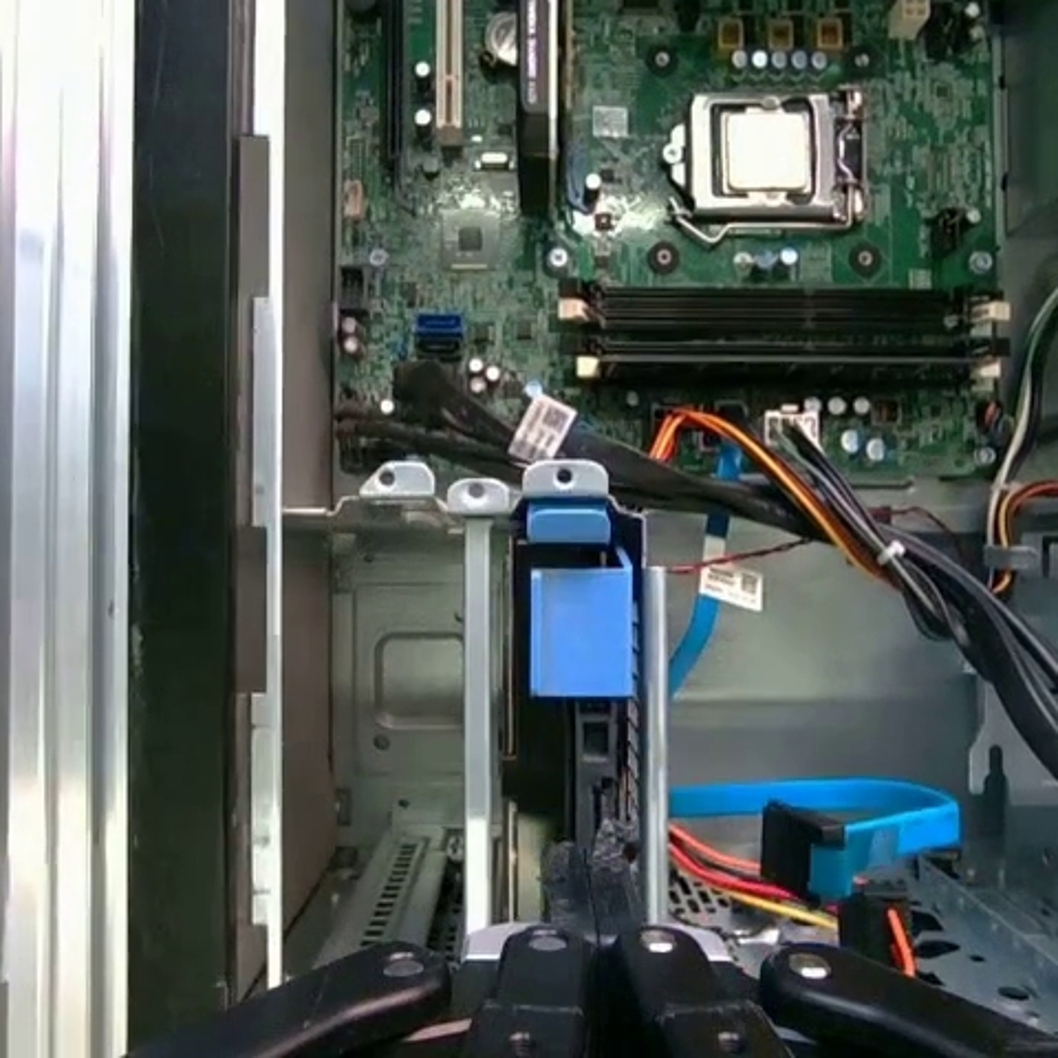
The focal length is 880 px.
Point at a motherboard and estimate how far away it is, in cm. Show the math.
Location: (629, 210)
Edges: (340, 242), (995, 242)
Size in the image = 995 − 340 = 655 px
True size ≈ 24.2 cm
Depth = focal length × true size / size in the image = 880 × 24.2 / 655 = 32.5 cm
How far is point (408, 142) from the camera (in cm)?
31.8
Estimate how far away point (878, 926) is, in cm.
18.8
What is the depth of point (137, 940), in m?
0.159
